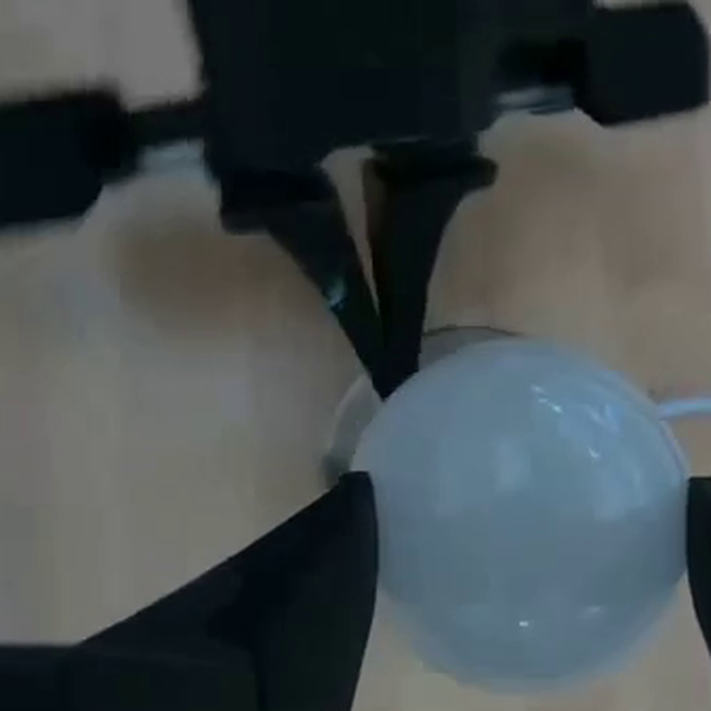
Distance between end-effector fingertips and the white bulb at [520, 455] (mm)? 10 mm
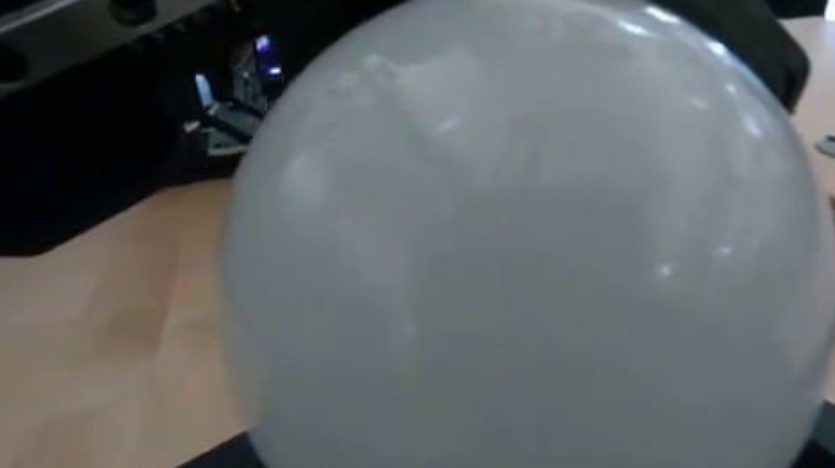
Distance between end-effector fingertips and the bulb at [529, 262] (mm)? 59 mm
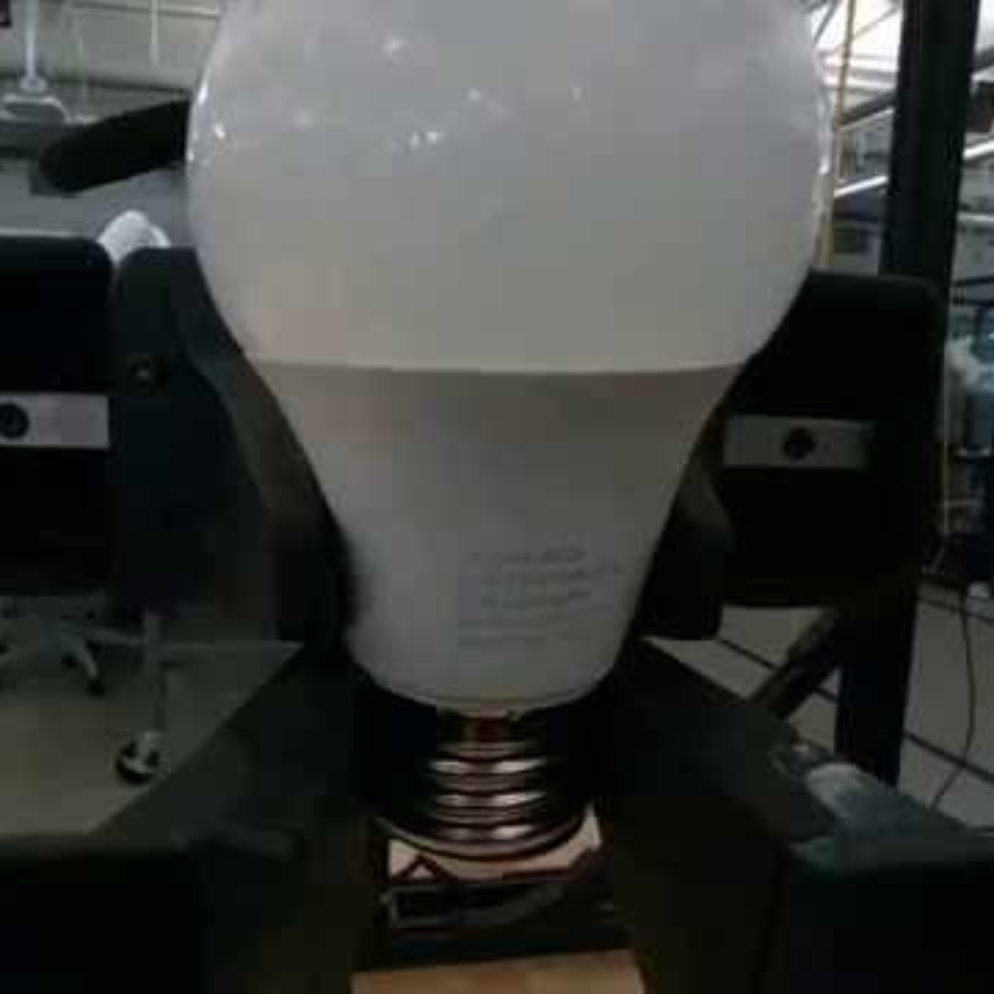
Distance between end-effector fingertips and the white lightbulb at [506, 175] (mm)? 62 mm
